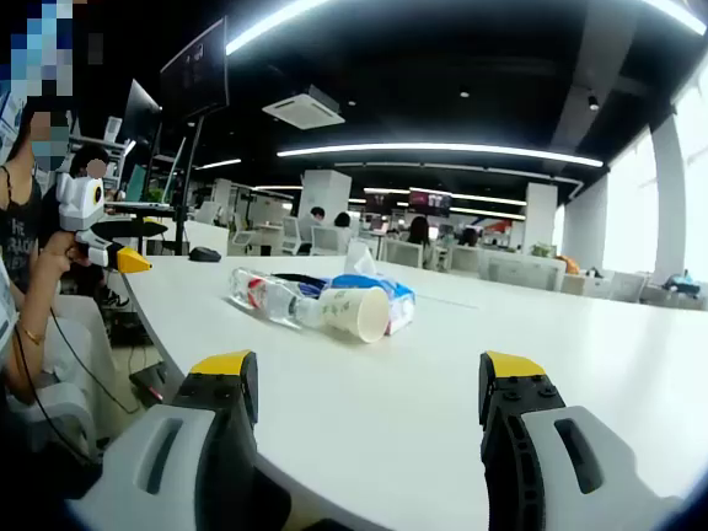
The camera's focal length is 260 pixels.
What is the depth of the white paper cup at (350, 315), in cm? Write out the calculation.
Real span ≈ 9.1 cm
Endpoints: (323, 316), (389, 314)
Span in pixels = √((389 − 323)² + (316 − 314)²) = 66 px
Distance = focal length × real span ÷ span in pixels = 260 × 9.1 ÷ 66 = 35.8 cm
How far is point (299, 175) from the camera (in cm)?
510.3
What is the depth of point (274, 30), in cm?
191.5
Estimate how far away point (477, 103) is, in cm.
289.2
